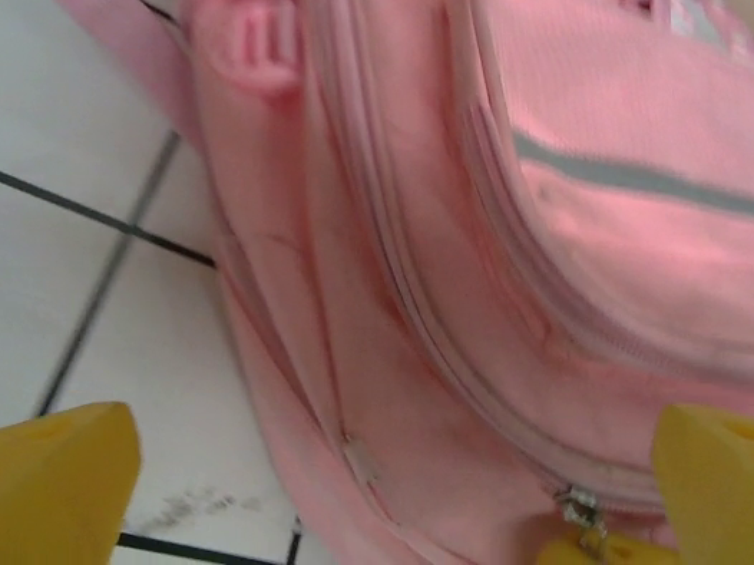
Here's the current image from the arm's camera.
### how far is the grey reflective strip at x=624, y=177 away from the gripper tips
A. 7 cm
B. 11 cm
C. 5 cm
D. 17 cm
B

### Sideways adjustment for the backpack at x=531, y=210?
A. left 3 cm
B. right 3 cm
B

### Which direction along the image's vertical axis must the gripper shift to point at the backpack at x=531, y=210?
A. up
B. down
A

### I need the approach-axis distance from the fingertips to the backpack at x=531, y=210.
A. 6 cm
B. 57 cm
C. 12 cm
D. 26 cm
A

